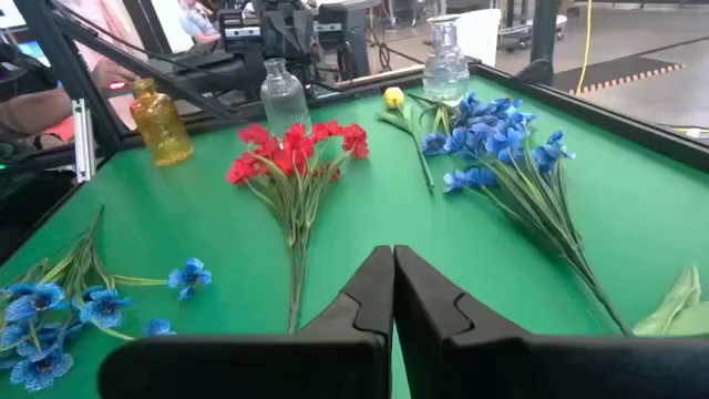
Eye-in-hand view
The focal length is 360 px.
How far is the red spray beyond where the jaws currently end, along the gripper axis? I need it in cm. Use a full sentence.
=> For the fingertips to be even with the red spray, the arm must advance 31.2 cm.
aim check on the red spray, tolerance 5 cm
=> nope
